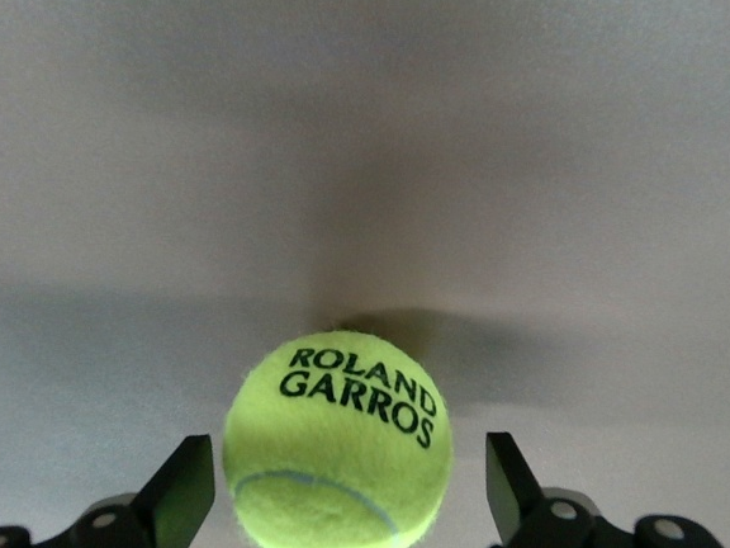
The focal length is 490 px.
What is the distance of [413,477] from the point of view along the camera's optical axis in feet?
0.400

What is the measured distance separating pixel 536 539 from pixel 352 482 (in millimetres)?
42

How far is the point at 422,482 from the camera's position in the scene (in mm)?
124

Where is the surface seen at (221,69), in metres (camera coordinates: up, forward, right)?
(0.054, 0.128, -0.038)

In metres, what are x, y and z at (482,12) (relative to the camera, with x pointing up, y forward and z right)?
(0.061, 0.112, 0.027)

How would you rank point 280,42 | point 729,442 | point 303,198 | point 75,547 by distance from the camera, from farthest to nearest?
1. point 729,442
2. point 303,198
3. point 280,42
4. point 75,547

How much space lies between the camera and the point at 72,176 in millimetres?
151

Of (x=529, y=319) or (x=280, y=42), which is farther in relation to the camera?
(x=529, y=319)

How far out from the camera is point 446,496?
0.202 metres

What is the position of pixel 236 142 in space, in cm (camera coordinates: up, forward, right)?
(3.7, 13.8, -3.6)

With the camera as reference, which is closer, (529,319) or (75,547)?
(75,547)

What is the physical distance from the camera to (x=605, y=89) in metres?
0.117

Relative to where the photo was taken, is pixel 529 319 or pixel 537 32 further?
pixel 529 319

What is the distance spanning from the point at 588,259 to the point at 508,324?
3.2 cm

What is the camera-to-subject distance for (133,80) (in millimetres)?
133

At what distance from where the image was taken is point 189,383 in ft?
0.623

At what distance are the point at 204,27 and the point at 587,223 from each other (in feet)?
0.374

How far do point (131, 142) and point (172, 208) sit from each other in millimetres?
22

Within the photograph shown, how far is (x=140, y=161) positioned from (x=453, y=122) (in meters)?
0.091

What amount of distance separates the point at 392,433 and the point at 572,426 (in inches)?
3.39

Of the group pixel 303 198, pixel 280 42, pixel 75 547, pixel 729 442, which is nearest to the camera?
pixel 75 547

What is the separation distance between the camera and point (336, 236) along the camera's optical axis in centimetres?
14.8

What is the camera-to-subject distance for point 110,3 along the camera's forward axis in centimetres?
12.4
